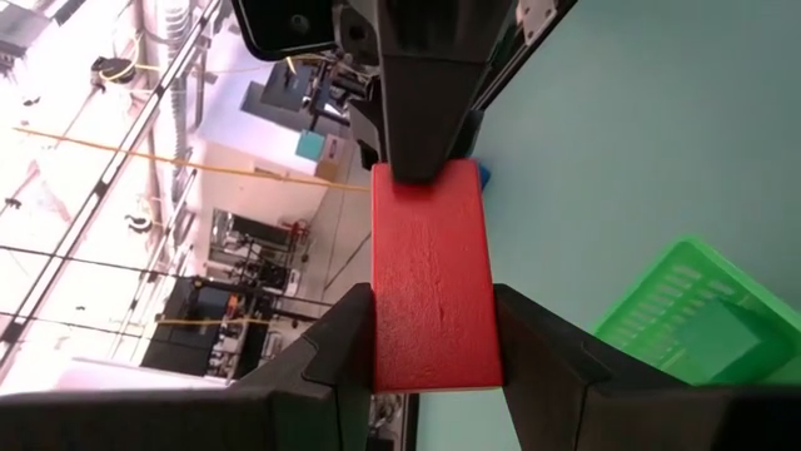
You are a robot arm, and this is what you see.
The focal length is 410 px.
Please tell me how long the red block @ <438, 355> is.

0.052 metres

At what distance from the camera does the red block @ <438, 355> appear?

0.091 metres

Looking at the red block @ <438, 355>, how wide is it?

0.029 metres

